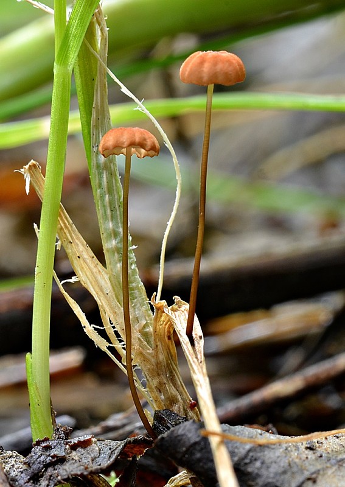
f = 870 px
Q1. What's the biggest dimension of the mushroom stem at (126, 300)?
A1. 4.8 cm

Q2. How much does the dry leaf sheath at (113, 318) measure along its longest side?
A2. 5.4 cm

